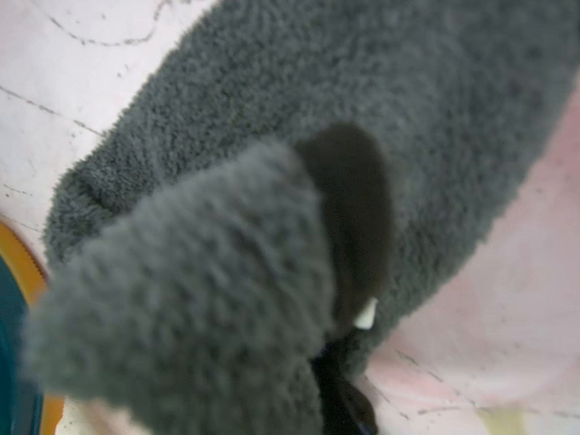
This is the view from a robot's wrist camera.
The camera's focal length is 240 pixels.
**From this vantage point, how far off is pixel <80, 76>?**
Around 0.091 metres.

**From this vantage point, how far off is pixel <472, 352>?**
Around 0.089 metres.

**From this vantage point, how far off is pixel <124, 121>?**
Around 0.078 metres.

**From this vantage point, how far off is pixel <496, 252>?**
Around 0.075 metres.

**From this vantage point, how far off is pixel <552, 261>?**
Around 0.075 metres.

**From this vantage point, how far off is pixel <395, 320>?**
Around 0.077 metres.

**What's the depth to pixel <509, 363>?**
I'd estimate 0.088 metres.

